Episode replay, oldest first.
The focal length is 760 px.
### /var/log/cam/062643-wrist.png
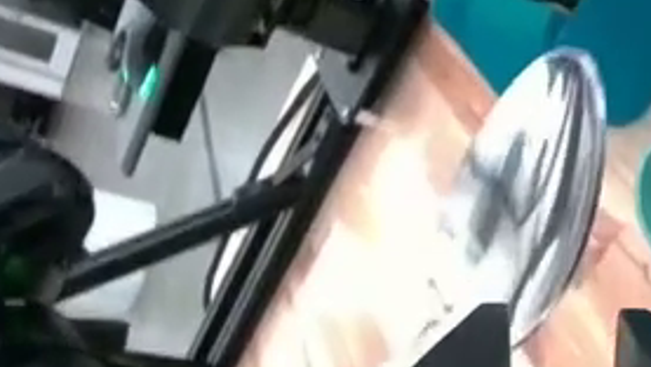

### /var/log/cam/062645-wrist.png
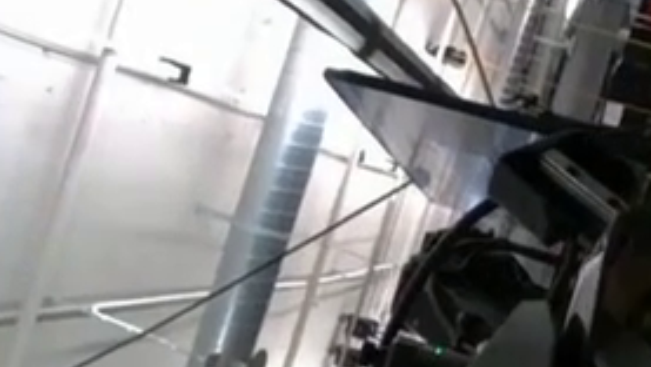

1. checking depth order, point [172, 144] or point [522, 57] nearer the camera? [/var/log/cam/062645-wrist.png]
Point [172, 144].
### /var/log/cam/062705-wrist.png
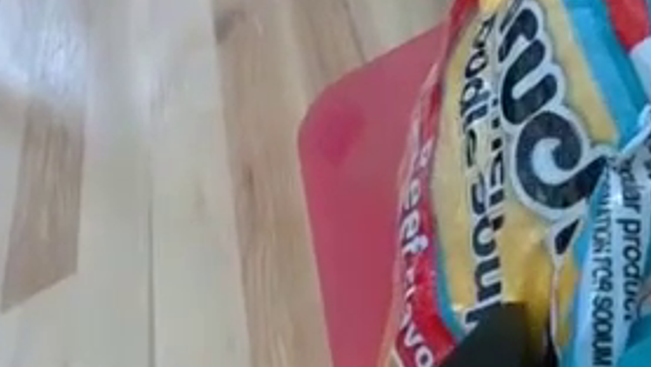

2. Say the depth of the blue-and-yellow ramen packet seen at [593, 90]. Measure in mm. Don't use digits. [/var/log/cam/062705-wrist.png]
Ninety-one millimetres.
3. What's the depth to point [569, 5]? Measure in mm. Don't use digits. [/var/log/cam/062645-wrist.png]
Four thousand eight hundred seventy-nine millimetres.
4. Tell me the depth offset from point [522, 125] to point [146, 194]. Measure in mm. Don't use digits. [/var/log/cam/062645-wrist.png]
Two thousand five hundred thirty-one millimetres.
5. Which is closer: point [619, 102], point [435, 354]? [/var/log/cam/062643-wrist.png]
Point [435, 354].
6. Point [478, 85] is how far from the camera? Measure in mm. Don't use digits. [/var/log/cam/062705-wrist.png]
One hundred twenty millimetres.
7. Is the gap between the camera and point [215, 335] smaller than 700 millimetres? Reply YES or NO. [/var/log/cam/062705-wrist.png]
YES.
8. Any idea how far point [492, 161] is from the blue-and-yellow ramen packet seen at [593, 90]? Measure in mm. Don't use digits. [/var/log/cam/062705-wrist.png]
Twenty-one millimetres.
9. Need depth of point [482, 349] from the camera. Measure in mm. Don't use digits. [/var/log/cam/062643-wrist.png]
Eighty-seven millimetres.
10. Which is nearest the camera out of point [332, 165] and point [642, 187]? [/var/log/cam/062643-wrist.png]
Point [642, 187].
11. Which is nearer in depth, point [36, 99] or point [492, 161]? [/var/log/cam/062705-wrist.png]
Point [492, 161].
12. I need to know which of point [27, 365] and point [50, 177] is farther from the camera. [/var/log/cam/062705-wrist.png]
Point [50, 177].
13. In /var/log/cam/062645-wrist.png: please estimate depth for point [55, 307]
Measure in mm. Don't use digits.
Three thousand two hundred millimetres.
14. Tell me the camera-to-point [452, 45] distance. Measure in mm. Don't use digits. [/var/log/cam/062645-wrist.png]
Four thousand eight hundred seventy-one millimetres.
